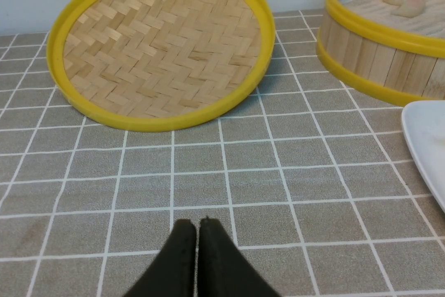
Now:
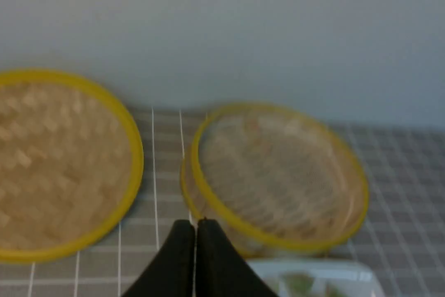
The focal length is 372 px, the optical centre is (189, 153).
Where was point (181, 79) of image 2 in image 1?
out of view
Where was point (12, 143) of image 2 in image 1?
[138, 39]
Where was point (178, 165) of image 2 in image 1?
[311, 54]
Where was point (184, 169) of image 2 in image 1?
[320, 40]
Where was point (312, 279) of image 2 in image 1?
out of view
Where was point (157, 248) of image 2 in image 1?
[309, 112]
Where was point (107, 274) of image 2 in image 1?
[255, 134]
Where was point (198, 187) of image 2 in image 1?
[344, 30]
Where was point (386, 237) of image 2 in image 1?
out of view
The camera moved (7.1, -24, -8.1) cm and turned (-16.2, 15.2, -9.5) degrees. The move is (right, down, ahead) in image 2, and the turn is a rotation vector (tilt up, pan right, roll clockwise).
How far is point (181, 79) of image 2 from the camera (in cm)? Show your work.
Match in image 1: out of view, so can't triangulate
Depth by eye ≈ 55.2 cm
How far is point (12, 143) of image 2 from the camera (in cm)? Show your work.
Match in image 1: (138, 39)
Lens distortion: small
Corrected for the turn = (138, 39) rotated by (16.2, -15.2, 9.5) degrees = (49, -124)
Disparity in y = -124 − 143 = -267 px
Pixels from centre = -124 − 153 = -277 px
Depth = (focal length × move down − pixels from centre × move ahead) ÷ disparity = (372 × (-24) − (-277) × (-8.1)) ÷ (-267) = (-8928 − 2243.7) ÷ (-267) = -11171.7 ÷ (-267) = 41.8 cm
